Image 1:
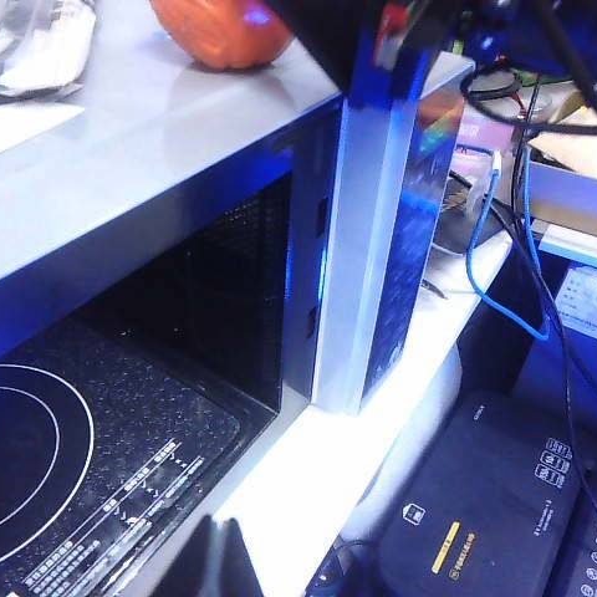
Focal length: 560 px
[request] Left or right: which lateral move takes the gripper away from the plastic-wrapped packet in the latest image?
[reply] right
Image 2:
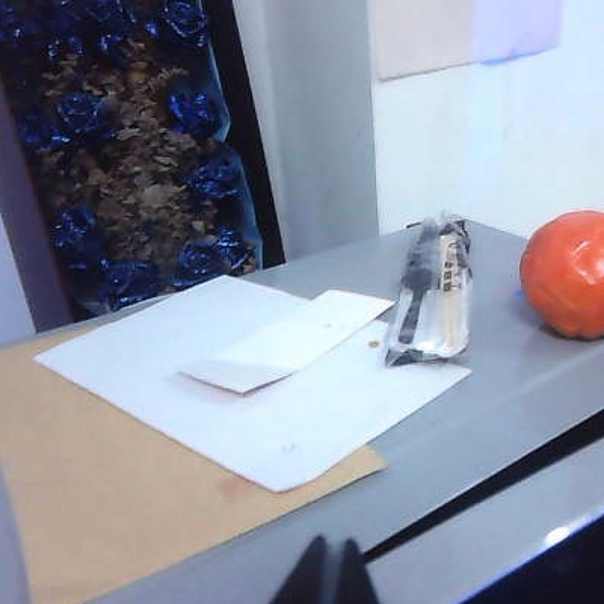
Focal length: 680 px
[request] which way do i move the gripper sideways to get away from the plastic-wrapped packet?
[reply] left
